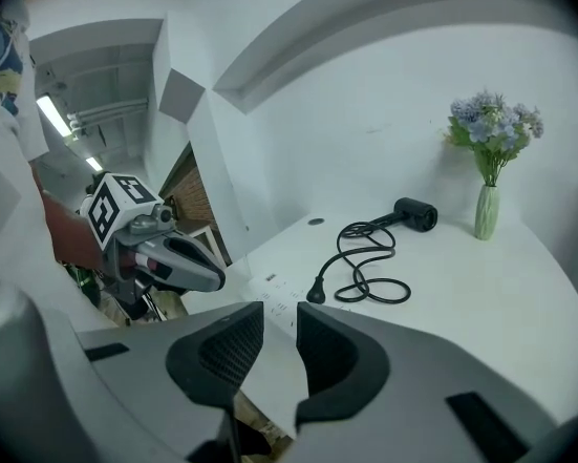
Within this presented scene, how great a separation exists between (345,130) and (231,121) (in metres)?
0.574

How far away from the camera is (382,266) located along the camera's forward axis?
0.305 m

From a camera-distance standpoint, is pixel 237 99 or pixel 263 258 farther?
pixel 237 99

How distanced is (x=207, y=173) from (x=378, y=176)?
0.937m

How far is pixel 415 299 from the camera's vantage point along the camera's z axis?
0.209 m

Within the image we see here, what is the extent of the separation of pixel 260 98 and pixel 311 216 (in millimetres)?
645

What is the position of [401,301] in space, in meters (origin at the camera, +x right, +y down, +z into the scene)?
(0.176, 0.112, 0.210)

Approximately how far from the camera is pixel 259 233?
2.877ft

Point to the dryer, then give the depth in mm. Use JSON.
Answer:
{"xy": [415, 213], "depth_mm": 361}

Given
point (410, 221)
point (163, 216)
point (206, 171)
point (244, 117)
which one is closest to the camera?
point (163, 216)

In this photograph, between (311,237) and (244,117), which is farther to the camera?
(244,117)

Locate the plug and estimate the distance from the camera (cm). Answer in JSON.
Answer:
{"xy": [316, 294], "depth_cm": 21.5}

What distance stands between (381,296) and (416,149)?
1.468 feet

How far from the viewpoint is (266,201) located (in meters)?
0.884

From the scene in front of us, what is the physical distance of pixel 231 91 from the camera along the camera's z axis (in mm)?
646

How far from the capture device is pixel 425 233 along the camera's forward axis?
355 millimetres

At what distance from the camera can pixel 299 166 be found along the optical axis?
0.679m

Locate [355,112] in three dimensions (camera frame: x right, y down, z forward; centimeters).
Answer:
(22.9, -40.1, 43.9)

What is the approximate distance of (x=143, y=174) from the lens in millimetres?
4230
